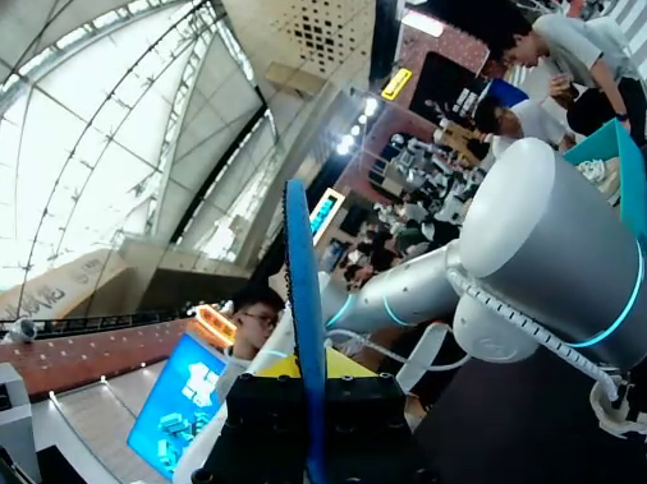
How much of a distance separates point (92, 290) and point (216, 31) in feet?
17.624

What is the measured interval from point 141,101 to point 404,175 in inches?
195.17

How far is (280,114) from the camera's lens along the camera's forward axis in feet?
20.447

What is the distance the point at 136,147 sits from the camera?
3.658 m

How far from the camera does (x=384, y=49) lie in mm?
5250

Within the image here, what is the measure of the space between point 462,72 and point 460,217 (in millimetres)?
4013

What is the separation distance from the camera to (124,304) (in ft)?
13.381

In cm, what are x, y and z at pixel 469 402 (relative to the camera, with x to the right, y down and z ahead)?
(42.3, 45.6, 58.5)

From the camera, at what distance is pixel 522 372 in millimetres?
466

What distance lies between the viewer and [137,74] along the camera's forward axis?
2915mm

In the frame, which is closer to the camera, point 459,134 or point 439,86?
point 459,134

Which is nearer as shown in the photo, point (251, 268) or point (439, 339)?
point (439, 339)

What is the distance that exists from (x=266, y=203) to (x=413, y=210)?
3.878 m

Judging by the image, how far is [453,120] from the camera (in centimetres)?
515.2

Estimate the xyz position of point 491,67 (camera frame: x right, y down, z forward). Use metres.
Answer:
(4.138, -4.328, 4.596)

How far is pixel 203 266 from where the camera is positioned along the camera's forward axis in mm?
6191

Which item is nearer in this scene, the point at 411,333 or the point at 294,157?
the point at 411,333

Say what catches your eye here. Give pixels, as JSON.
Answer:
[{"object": "insole", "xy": [302, 281]}]
